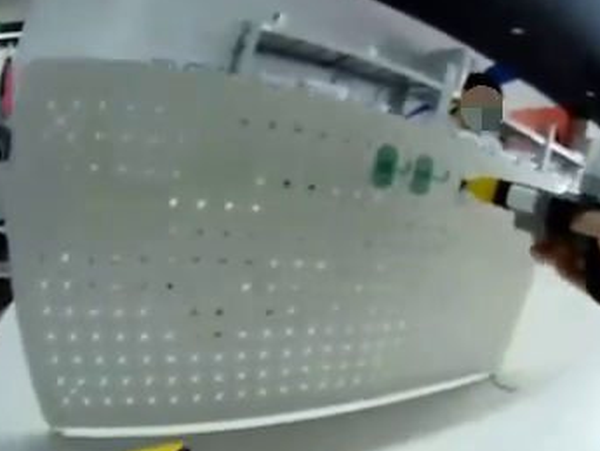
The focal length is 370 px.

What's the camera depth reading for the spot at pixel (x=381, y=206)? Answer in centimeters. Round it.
39
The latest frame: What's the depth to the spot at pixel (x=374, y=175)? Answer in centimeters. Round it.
38
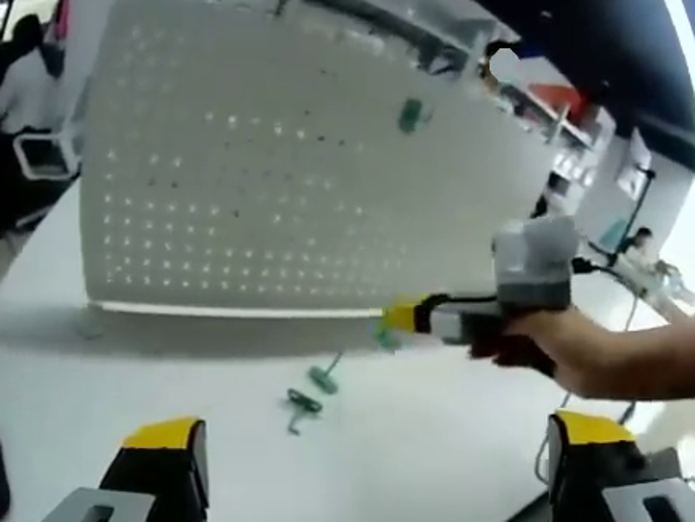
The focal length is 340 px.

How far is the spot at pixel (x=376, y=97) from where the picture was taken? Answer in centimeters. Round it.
37
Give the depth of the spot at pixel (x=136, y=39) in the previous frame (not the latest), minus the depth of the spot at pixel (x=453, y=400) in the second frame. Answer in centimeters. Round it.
188
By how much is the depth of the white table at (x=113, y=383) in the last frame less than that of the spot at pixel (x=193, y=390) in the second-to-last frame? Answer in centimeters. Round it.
7
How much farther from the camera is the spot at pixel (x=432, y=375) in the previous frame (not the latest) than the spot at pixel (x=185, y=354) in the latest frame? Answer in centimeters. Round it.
13
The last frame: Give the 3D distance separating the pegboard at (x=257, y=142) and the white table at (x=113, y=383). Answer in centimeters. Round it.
31
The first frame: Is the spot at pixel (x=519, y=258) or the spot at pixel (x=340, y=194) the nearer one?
spot at pixel (x=340, y=194)
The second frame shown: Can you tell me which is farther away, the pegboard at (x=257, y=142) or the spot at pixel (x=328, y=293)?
spot at pixel (x=328, y=293)
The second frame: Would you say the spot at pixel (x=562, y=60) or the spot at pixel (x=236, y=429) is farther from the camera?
spot at pixel (x=562, y=60)
